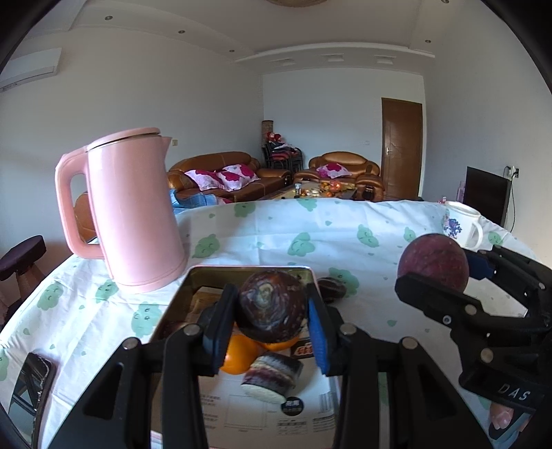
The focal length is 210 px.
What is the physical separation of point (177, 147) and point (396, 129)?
3966mm

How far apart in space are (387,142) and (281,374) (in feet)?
14.77

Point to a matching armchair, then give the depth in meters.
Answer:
(348, 159), 3.534 meters

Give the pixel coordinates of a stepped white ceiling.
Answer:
(241, 31)

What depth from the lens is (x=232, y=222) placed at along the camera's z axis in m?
0.41

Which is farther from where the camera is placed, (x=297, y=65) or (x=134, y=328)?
(x=297, y=65)

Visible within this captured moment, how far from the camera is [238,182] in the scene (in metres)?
2.69

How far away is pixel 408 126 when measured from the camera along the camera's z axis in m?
3.11

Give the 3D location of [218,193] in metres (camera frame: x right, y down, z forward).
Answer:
(-0.545, -0.455, 2.177)

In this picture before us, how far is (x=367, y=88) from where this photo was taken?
314.8 cm

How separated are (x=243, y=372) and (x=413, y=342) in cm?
13.7

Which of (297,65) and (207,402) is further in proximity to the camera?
(297,65)

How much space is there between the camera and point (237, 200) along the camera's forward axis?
2.38 m

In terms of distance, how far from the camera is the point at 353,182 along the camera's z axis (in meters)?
3.10

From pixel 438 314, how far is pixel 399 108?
4664mm

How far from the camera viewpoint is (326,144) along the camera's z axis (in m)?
3.97

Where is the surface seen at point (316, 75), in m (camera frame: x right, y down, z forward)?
(0.991, -3.427, 3.447)

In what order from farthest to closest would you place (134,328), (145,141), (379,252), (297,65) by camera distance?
(297,65)
(379,252)
(145,141)
(134,328)

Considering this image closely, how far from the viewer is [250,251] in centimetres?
37.5
